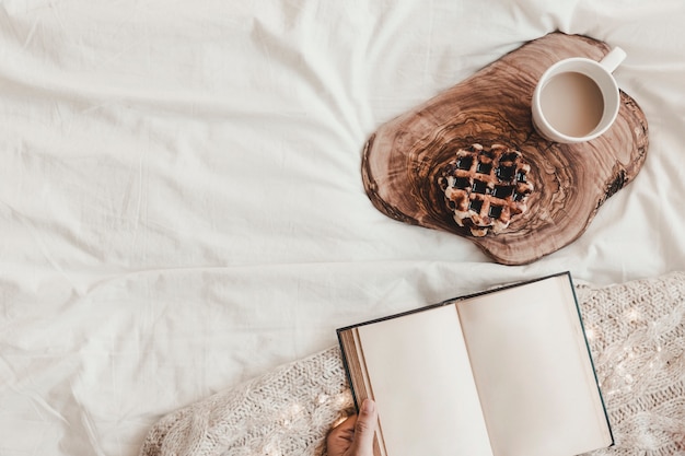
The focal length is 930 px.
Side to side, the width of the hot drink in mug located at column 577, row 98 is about three inches.
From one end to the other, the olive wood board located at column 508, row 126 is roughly eleven inches.
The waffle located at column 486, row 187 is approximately four inches in width.
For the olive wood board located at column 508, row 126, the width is eight inches.
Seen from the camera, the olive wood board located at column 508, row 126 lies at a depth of thirty-seven inches.
